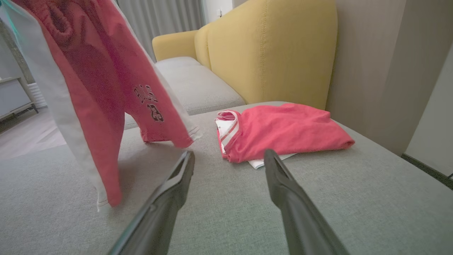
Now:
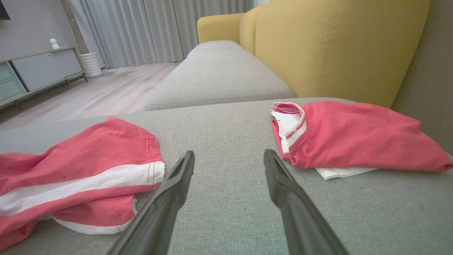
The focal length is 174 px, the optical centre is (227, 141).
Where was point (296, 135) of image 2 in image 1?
[229, 137]
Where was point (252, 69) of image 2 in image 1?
[206, 83]
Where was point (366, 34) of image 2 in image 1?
[291, 45]
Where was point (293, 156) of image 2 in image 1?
[229, 154]
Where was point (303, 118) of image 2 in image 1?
[235, 122]
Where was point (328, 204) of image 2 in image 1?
[256, 187]
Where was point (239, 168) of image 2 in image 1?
hidden
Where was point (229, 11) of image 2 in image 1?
[183, 29]
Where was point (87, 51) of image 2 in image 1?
[34, 80]
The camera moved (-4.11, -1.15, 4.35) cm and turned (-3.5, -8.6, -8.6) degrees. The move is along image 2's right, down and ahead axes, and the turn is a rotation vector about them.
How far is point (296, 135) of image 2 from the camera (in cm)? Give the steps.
In image 1: (229, 137)
Lens distortion: small
Corrected for the turn = (229, 137) rotated by (3.5, 8.6, 8.6) degrees = (257, 129)
Parallax in x = 257 - 296 = -39 px
Pixels from centre = 257 - 227 = 30 px
Depth = (focal length * move right - pixels from centre * move ahead) / parallax = (174 * (-4.11) - 30 * 4.35) / (-39) = (-715.14 - 130.5) / (-39) = -845.64 / (-39) = 21.7 cm
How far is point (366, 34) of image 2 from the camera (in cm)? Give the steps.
In image 1: (291, 45)
Lens distortion: too large to triangulate
Estimated depth ~ 44.5 cm
